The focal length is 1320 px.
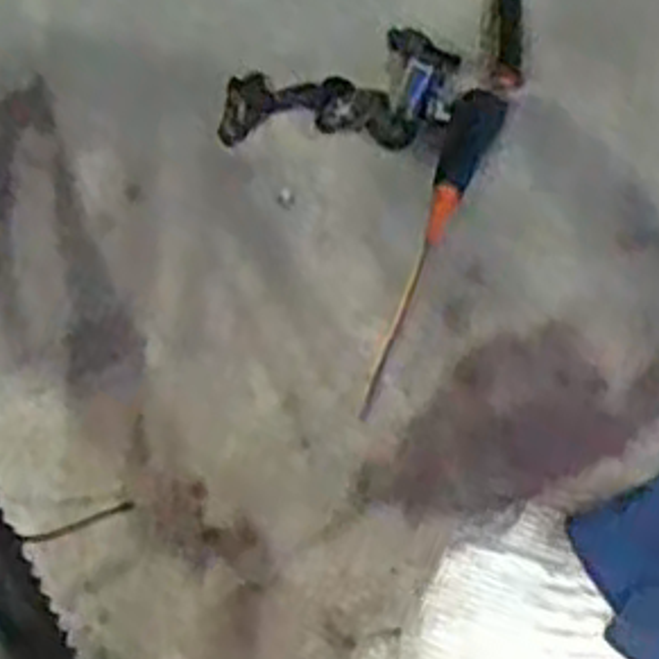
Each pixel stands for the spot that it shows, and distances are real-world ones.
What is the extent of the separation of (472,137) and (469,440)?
24.1 centimetres

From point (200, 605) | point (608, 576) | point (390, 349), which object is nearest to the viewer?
point (608, 576)

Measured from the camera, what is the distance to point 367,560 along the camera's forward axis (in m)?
0.85

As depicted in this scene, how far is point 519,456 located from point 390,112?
0.932 feet

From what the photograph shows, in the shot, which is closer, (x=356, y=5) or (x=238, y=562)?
(x=238, y=562)

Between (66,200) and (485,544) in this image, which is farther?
(66,200)

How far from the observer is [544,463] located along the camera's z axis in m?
0.87

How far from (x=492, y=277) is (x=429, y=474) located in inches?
6.08

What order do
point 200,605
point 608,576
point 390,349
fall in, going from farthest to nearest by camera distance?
point 390,349
point 200,605
point 608,576

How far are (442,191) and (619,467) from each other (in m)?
0.25

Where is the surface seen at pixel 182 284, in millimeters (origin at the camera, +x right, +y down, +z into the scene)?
(-104, -32, 964)

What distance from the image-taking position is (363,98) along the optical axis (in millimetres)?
1000

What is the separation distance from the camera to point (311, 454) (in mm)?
891

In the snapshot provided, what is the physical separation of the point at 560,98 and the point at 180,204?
0.970 feet

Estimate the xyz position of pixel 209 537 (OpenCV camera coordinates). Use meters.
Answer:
(-0.077, 0.134, 0.853)

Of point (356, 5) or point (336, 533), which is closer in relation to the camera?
point (336, 533)

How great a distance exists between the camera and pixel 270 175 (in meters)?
1.01

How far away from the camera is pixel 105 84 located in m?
1.06

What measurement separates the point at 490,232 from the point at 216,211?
0.668 feet

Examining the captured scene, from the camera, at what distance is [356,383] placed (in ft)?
2.98

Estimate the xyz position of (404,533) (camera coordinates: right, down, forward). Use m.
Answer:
(0.049, 0.134, 0.864)

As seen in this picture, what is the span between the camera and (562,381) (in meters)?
0.90

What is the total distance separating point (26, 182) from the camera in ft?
3.28
